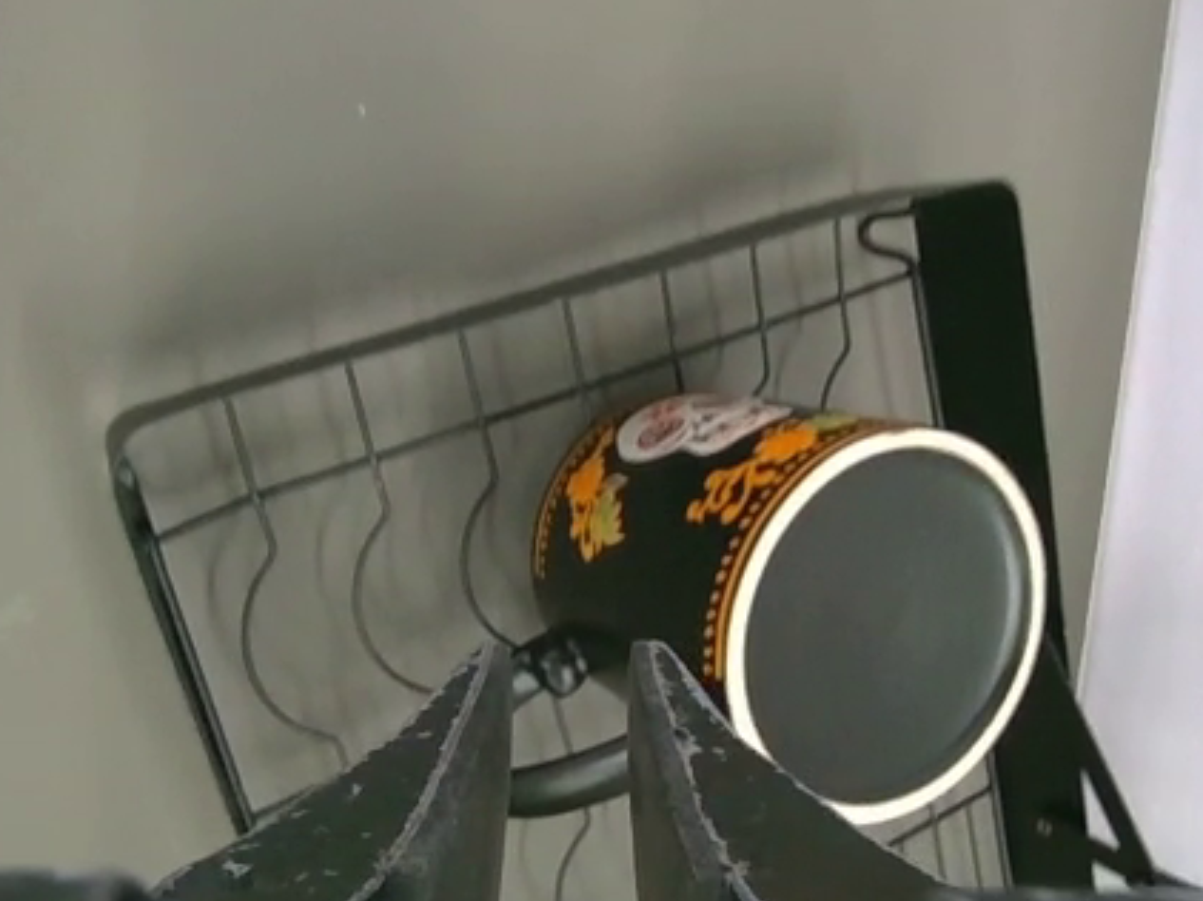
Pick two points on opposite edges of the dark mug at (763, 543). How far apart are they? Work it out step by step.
Real span ~ 14.7 cm
Edge pixels: (580, 436), (1020, 694)
Apparent span = sqrt((1020 - 580)**2 + (694 - 436)**2) = 510 px
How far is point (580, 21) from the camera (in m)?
0.356
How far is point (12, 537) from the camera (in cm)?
31.0
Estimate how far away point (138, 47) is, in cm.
30.3
